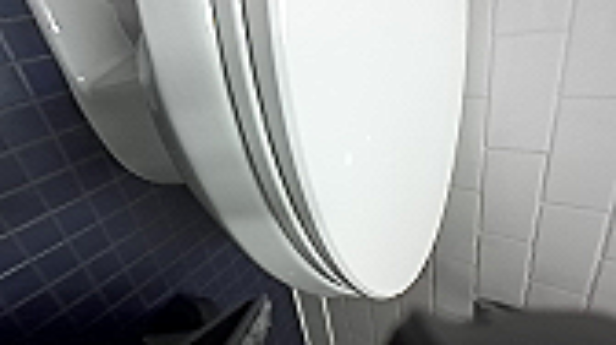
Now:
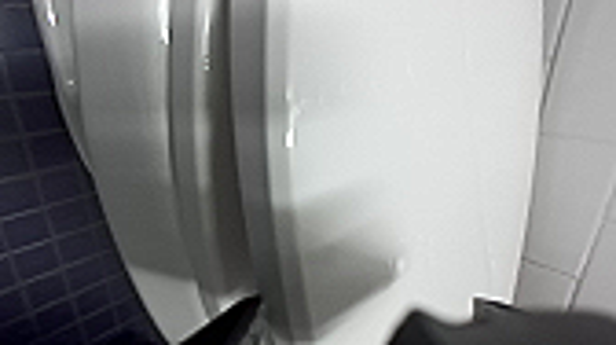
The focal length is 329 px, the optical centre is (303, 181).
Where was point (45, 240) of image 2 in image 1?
[94, 223]
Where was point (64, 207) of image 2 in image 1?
[102, 192]
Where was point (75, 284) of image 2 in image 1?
[126, 258]
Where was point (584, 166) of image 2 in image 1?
[536, 60]
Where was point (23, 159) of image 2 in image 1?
[60, 155]
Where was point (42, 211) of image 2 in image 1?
[85, 198]
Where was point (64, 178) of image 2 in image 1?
[96, 166]
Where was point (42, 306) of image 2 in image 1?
[104, 280]
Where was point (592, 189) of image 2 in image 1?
[545, 78]
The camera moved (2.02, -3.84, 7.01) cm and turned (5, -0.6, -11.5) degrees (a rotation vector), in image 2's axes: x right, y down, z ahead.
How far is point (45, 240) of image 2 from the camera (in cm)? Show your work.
Same point in image 1: (94, 223)
Lens distortion: small
Without the rotation = (94, 223) rotated by (-5, 0.6, 11.5) degrees = (90, 209)
Shift in x = 90 - 45 = 45 px
Pixels from centre = 90 - 303 = -213 px
Depth = (focal length * move right - pixels from centre * move ahead) / shift = (329 * 2.02 - (-213) * 7.01) / 45 = (664.58 - (-1493.13)) / 45 = 2157.71 / 45 = 47.9 cm
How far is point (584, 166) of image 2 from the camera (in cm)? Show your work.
Same point in image 1: (536, 60)
Lens distortion: small
Without the rotation = (536, 60) rotated by (-5, 0.6, 11.5) degrees = (552, 139)
Shift in x = 552 - 584 = -32 px
Pixels from centre = 552 - 303 = 249 px
Depth = (focal length * move right - pixels from centre * move ahead) / shift = (329 * 2.02 - 249 * 7.01) / (-32) = (664.58 - 1745.49) / (-32) = -1080.91 / (-32) = 33.8 cm
